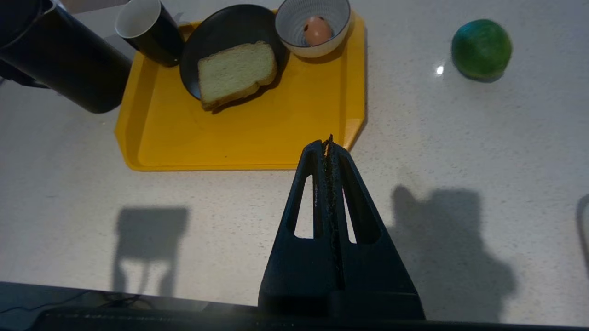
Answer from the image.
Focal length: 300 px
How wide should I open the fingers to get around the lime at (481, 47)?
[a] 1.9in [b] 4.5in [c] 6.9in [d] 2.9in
d
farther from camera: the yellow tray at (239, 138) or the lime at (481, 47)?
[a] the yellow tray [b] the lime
a
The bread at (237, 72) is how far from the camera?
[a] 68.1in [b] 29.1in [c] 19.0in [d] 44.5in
c
